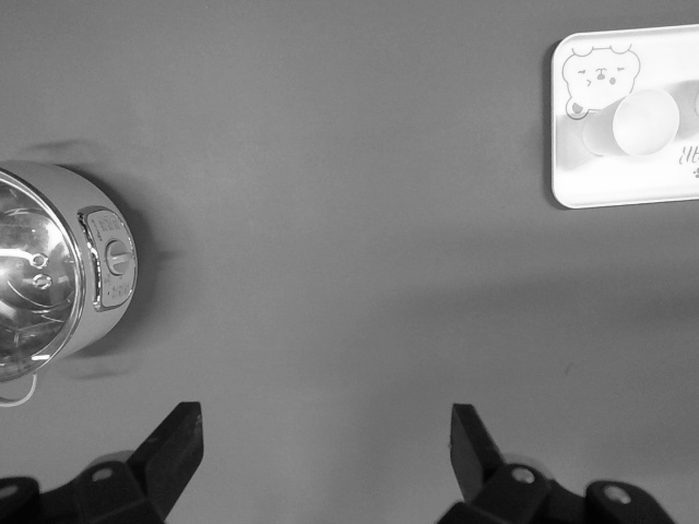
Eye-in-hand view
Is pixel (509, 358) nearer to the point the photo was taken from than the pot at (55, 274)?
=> no
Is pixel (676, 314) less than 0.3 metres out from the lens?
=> no
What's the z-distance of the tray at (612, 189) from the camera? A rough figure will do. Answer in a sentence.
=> Relative to the camera, the tray at (612, 189) sits at a depth of 0.57 metres.
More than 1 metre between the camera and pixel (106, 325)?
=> no
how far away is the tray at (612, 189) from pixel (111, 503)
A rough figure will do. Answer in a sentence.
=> A string stretched from pixel (111, 503) to the tray at (612, 189) would measure 0.65 metres.
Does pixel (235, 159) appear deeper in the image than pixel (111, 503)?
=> yes
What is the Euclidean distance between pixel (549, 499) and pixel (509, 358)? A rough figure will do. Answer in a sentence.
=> From pixel (549, 499) to pixel (509, 358) it is 0.55 metres.
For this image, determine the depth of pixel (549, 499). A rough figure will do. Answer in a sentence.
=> Relative to the camera, pixel (549, 499) sits at a depth of 0.10 metres.
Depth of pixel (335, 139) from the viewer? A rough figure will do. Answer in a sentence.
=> Pixel (335, 139) has a depth from the camera of 0.56 metres.
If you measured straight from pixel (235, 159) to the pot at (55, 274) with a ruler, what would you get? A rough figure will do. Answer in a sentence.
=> Measured point to point, pixel (235, 159) and the pot at (55, 274) are 0.26 metres apart.
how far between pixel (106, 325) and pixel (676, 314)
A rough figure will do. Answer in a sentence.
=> From pixel (106, 325) to pixel (676, 314) it is 0.78 metres.
